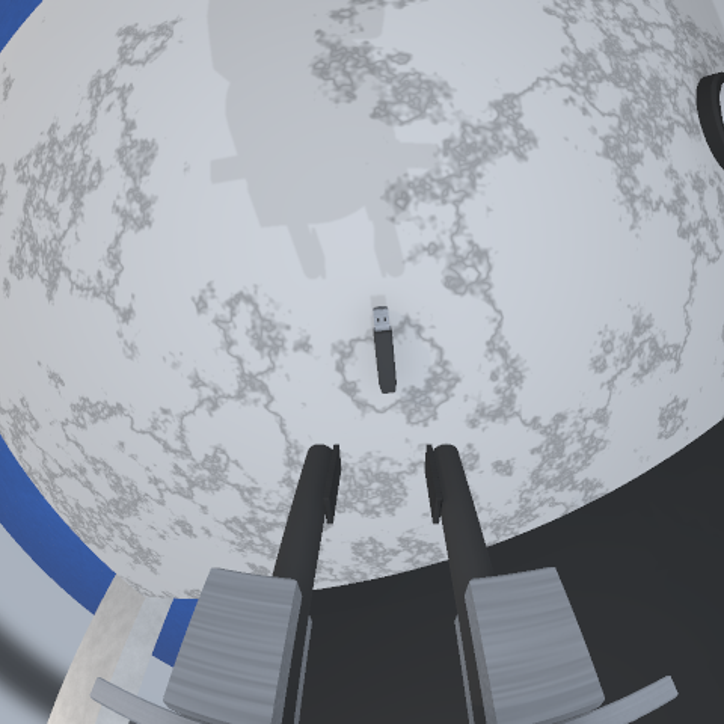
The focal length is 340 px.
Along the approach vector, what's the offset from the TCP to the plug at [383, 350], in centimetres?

7.8 centimetres

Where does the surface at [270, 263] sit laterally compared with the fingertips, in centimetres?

Left 6.2 centimetres

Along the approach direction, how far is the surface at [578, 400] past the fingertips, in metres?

0.093 metres

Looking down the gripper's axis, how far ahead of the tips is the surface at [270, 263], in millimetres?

89 millimetres

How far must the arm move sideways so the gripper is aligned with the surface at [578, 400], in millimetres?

Right 138 millimetres

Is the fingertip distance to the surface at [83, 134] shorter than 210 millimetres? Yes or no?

No

